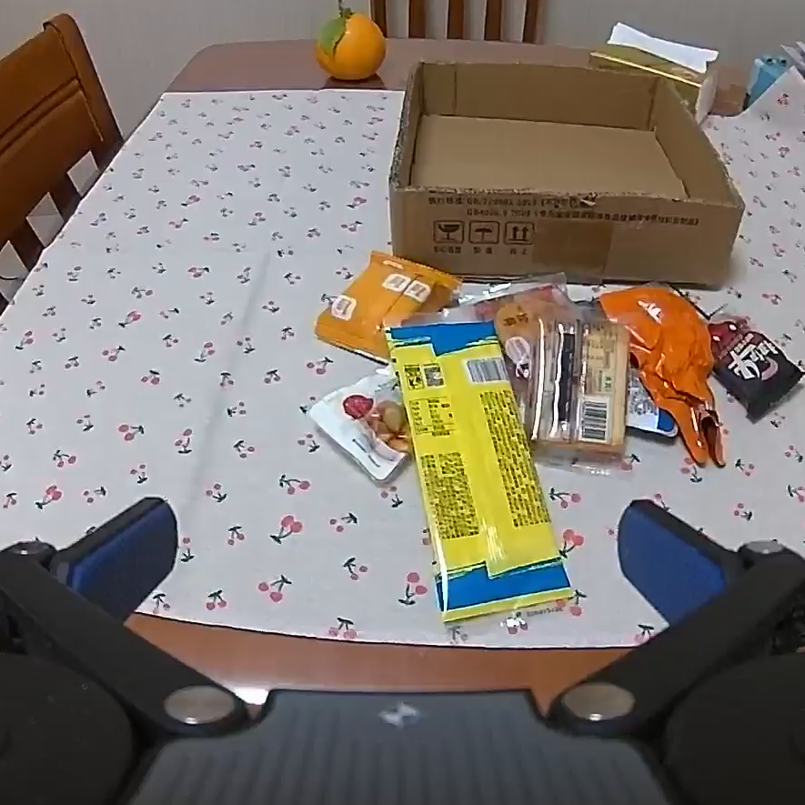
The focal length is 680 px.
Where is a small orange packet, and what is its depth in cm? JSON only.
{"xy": [394, 289], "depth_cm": 44.2}
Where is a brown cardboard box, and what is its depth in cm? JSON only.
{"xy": [555, 203], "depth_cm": 43.7}
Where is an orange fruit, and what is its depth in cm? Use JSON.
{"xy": [348, 43], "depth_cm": 70.2}
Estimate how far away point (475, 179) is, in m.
0.56
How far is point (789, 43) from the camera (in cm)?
133.8
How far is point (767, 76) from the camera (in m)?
0.65
